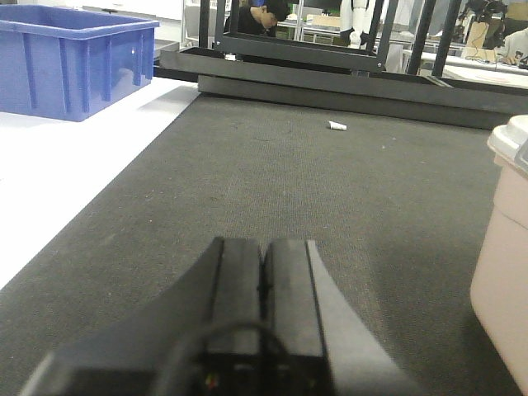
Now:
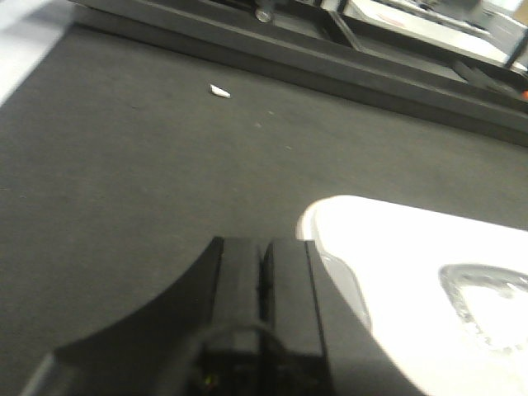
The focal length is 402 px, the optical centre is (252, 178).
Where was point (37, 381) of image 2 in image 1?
on the gripper
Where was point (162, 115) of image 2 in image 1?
[286, 144]
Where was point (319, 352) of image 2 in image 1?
on the gripper
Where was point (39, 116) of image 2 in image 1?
[181, 147]
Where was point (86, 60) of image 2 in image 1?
[213, 113]
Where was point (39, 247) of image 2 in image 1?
[196, 230]
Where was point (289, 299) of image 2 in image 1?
on the gripper
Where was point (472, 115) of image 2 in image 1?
out of view
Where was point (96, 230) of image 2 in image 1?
[246, 220]
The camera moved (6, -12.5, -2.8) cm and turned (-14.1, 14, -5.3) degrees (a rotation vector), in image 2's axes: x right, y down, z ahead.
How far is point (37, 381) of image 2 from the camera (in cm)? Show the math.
Same point in image 1: it moves with the camera, so can't triangulate
Depth ≈ 5.5 cm
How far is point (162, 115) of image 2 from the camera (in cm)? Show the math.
Same point in image 1: (286, 144)
Lens distortion: small
With the camera's turn undone = (286, 144) rotated by (14.1, -14, 5.3) degrees = (194, 38)
Disparity in y = 38 - 115 = -77 px
Pixels from centre = 38 - 178 = -140 px
Depth = (focal length × move down - pixels from centre × move ahead) / disparity = (402 × (-12.5) - (-140) × (-2.8)) / (-77) = (-5025 - 392) / (-77) = -5417 / (-77) = 70.4 cm
